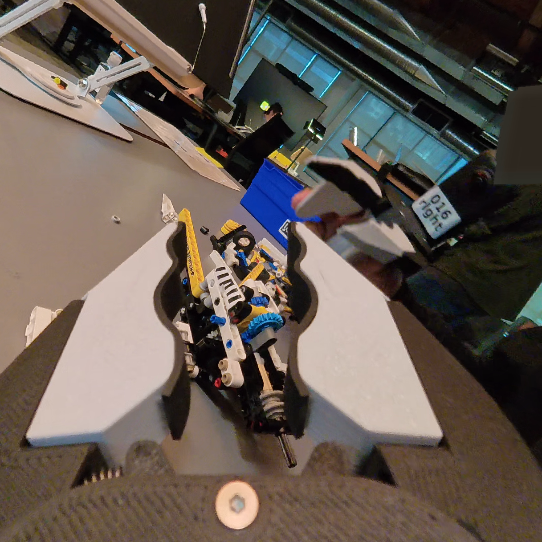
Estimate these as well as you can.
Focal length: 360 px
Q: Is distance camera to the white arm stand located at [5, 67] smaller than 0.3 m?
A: Nope.
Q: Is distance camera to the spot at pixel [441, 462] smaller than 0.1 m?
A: Yep.
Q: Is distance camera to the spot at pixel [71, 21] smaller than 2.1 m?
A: Nope.
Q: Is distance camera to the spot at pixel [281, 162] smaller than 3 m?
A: Nope.
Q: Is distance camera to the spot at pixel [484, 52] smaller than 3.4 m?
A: Nope.
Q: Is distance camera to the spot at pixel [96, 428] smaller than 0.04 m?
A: Nope.
